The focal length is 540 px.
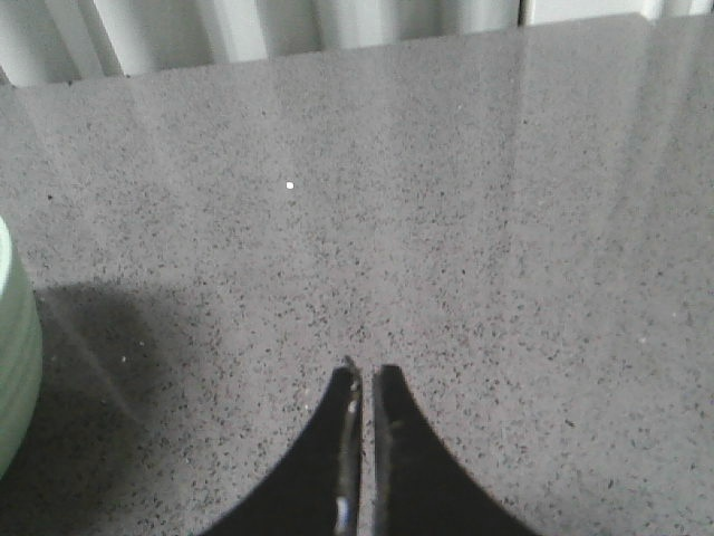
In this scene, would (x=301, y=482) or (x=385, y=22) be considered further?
(x=385, y=22)

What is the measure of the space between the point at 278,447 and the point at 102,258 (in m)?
0.19

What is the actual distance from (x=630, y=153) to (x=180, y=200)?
0.32m

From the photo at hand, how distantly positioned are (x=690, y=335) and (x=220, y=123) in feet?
1.27

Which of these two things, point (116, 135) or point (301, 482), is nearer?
point (301, 482)

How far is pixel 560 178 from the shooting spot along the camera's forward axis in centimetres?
36.7

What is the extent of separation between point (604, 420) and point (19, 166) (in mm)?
475

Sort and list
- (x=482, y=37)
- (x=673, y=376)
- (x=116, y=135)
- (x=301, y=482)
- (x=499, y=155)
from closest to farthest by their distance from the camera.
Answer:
(x=301, y=482), (x=673, y=376), (x=499, y=155), (x=116, y=135), (x=482, y=37)

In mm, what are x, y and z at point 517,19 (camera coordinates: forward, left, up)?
(572, -162, 246)

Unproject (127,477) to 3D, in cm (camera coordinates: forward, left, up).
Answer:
(24.1, 10.2, -9.7)

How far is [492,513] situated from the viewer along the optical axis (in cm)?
6.5

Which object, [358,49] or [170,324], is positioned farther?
[358,49]

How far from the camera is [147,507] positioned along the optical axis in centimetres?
23.0

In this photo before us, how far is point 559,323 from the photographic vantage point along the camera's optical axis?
0.909ft

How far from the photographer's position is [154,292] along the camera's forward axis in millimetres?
329

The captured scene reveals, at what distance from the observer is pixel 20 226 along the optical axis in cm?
39.7

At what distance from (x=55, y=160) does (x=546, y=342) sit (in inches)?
16.47

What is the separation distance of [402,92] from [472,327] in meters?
0.28

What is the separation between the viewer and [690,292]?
0.28 metres

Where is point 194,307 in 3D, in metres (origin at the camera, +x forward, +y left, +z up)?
(0.315, 0.096, -0.029)

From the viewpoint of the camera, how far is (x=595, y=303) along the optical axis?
0.934 ft

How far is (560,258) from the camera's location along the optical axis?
0.31m

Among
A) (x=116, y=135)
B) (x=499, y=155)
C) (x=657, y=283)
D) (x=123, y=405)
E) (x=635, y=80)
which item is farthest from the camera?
(x=116, y=135)
